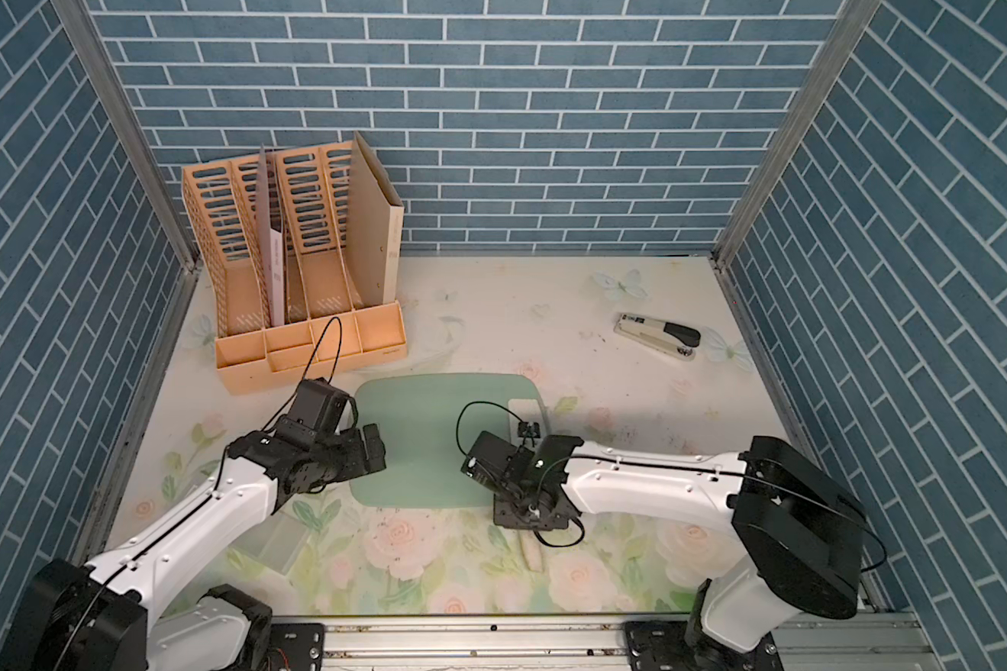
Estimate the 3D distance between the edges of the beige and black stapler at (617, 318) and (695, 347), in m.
0.148
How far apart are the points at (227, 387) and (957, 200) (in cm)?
110.5
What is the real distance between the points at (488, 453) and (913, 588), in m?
0.645
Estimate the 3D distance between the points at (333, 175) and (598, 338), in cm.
60.6
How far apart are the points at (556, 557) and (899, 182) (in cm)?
73.2
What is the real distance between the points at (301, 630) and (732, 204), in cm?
112.3
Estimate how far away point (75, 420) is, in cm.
87.9
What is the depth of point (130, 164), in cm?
105.0
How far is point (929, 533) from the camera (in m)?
0.758
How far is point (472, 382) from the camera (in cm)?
104.3
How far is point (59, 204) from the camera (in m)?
0.843
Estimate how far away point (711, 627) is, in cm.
63.0
